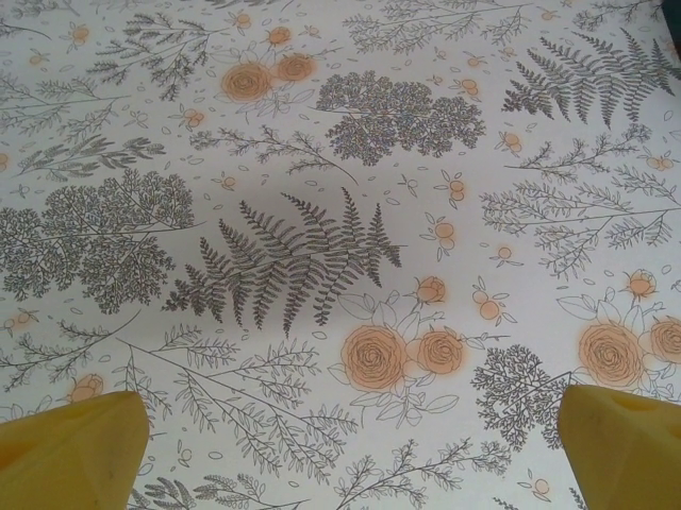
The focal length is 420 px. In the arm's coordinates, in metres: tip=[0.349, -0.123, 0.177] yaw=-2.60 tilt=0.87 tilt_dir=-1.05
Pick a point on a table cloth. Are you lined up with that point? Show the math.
Table cloth: at (348, 231)
Spot straight below the gripper: (345, 425)
Gap right in the picture ~ 0.003 m
Gap up in the picture ~ 0.124 m
Picture right, in the arm's axes = (cos(yaw), sin(yaw)) = (cos(-2.60), sin(-2.60)) = (-0.857, -0.516)
Picture up, in the arm's axes = (-sin(yaw), cos(yaw)) = (0.516, -0.857)
Move = gap right * picture right + gap up * picture up = 0.003 * (-0.857, -0.516) + 0.124 * (0.516, -0.857) = (0.061, -0.108) m
Target = tip + move = (0.349, -0.123) + (0.061, -0.108) = (0.410, -0.231) m
Distance to move = sqrt(0.061**2 + (-0.108)**2) = 0.124 m
Lined up (within 0.02 m)? 0.124 >= 0.02, so no
